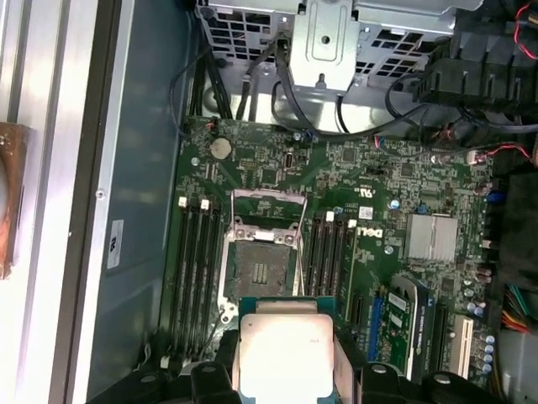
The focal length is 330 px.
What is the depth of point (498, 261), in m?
0.29
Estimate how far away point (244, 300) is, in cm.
15.5
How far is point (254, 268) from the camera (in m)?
0.32
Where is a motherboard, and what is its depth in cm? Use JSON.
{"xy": [366, 223], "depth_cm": 32.1}
